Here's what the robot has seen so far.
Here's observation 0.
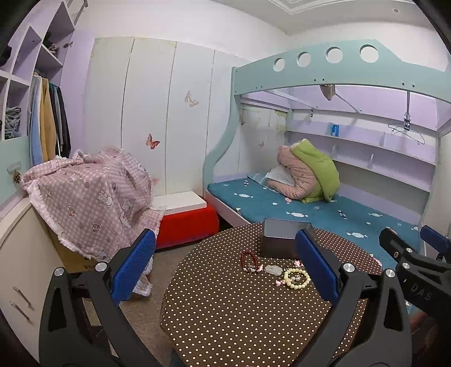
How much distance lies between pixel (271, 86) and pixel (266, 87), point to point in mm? around 68mm
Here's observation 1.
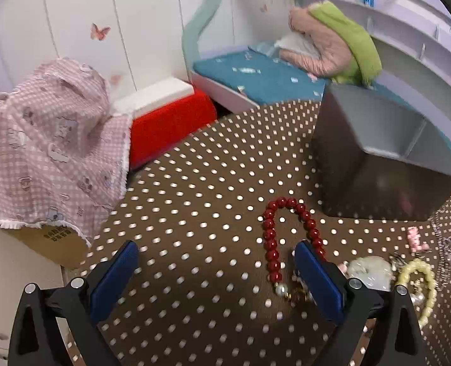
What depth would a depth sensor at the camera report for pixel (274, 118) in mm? around 220mm
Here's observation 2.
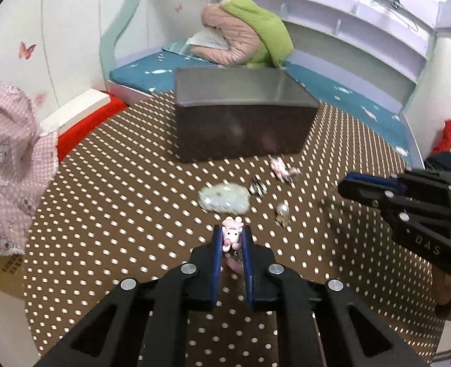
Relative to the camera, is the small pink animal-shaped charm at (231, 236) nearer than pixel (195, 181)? yes
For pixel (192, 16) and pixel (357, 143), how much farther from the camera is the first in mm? around 1010mm
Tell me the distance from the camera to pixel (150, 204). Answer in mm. around 162mm
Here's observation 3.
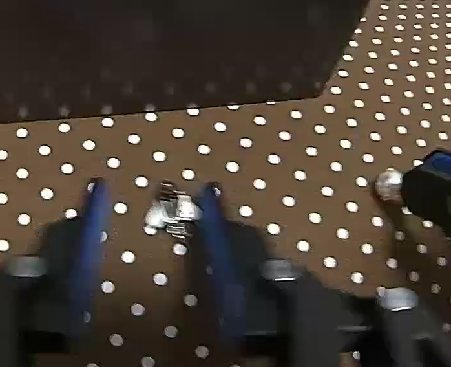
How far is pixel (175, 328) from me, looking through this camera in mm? around 117mm
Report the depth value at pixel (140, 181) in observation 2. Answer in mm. around 178mm
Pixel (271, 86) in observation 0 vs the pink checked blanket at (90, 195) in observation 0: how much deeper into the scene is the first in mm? around 582mm
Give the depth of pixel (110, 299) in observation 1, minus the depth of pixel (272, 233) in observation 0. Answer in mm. -344mm
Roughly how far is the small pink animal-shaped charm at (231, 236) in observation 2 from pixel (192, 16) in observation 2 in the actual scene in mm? around 1939mm
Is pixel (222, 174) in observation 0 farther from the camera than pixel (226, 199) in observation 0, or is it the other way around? pixel (222, 174) in observation 0
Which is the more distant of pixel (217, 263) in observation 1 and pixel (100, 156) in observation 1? pixel (100, 156) in observation 1
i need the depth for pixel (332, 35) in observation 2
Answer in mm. around 958mm
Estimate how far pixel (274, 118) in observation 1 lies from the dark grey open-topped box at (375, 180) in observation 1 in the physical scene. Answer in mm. around 150mm
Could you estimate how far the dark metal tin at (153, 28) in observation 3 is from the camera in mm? around 108mm
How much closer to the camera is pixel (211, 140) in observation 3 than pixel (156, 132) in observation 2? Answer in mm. 76mm
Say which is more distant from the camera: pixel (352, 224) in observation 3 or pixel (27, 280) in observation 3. pixel (352, 224) in observation 3
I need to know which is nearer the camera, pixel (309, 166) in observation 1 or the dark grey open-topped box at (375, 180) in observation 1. the dark grey open-topped box at (375, 180) in observation 1
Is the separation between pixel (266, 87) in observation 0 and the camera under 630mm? no
